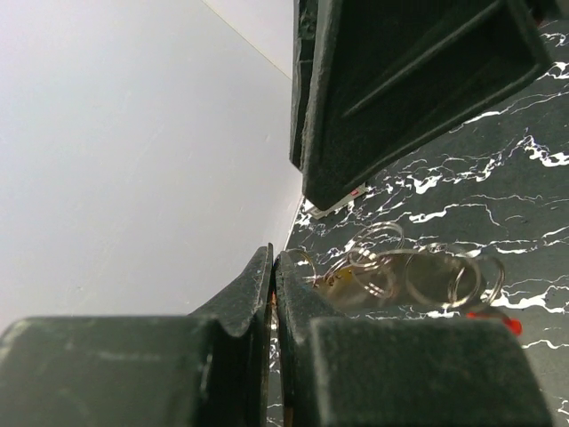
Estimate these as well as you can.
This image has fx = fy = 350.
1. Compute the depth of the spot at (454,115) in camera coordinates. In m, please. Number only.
0.106
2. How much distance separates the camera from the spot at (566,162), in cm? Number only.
33.8
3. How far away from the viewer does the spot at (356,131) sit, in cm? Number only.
11.4
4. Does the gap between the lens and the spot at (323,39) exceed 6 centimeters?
yes
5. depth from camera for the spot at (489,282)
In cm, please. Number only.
34.0
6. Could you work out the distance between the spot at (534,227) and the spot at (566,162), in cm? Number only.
7.4
